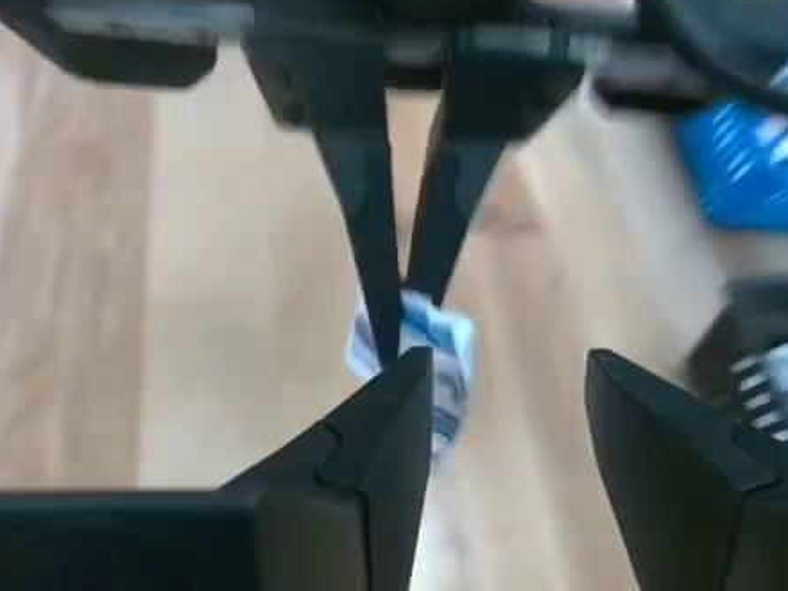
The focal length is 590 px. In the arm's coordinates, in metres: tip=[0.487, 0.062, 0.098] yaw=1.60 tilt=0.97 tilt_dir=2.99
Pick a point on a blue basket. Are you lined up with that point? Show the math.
Blue basket: pixel (787, 188)
Going straight down, the gripper lands at: (406, 496)
Gap right in the picture ≈ 0.164 m
Gap up in the picture ≈ 0.136 m
Picture right, in the arm's axes = (cos(yaw), sin(yaw)) = (cos(1.60), sin(1.60)) = (-0.029, 1.000)
Picture up, in the arm's axes = (-sin(yaw), cos(yaw)) = (-1.000, -0.029)
Move = gap right × picture right + gap up × picture up = 0.164 × (-0.029, 1.000) + 0.136 × (-1.000, -0.029) = (-0.141, 0.160) m
New position = tip + move = (0.487, 0.062) + (-0.141, 0.160) = (0.346, 0.222) m
Distance to move = √((-0.141)² + 0.160²) = 0.213 m
Lined up (within 0.02 m)? 0.213 ≥ 0.02, so no
